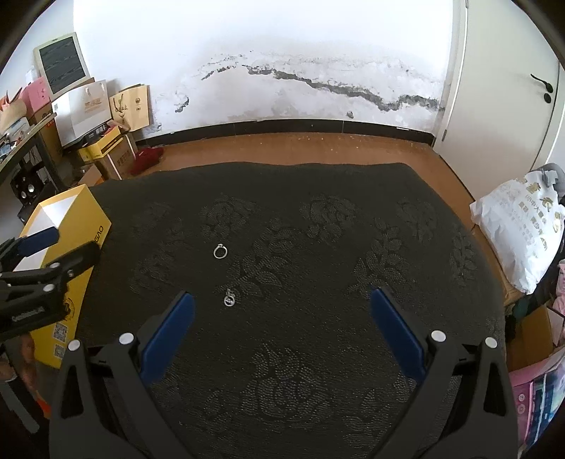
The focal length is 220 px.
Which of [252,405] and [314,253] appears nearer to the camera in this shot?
[252,405]

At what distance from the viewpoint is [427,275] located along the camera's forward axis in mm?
252

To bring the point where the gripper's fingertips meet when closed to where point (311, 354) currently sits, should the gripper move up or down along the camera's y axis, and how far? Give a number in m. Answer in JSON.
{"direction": "down", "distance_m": 0.095}

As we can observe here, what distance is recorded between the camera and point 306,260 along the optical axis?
27.9 cm

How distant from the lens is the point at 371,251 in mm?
283

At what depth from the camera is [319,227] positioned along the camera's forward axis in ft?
1.028

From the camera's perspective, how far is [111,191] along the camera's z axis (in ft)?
1.367

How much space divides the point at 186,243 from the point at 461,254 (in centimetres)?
44.3

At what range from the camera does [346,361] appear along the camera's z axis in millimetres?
194

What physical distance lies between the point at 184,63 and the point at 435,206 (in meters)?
1.597

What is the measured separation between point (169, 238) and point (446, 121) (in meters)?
1.839

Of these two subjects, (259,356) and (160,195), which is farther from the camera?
(160,195)

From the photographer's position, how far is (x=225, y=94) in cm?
123.8

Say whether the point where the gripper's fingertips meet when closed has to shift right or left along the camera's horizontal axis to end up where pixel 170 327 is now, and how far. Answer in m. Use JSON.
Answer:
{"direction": "left", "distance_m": 0.052}

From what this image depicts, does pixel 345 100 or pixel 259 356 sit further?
pixel 345 100

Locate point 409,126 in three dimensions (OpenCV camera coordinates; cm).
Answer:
(98.4, -82.2, 134.5)

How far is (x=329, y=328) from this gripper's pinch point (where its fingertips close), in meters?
0.127

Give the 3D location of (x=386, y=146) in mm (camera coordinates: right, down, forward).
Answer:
(742, -612, 1353)

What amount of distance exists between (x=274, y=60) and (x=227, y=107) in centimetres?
48.0

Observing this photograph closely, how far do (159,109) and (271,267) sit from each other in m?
1.665

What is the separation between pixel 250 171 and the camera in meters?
0.410

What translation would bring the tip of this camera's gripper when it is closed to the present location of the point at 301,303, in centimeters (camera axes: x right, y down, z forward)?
(1.9, 4.7, 11.3)

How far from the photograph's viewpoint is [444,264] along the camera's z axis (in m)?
0.259

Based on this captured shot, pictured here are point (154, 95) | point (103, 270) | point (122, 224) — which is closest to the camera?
point (103, 270)

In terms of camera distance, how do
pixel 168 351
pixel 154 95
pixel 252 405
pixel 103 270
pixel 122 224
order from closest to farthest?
pixel 168 351 → pixel 252 405 → pixel 103 270 → pixel 122 224 → pixel 154 95

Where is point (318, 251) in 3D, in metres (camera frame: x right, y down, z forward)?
(0.047, 0.028, 0.287)

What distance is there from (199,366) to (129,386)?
191 mm
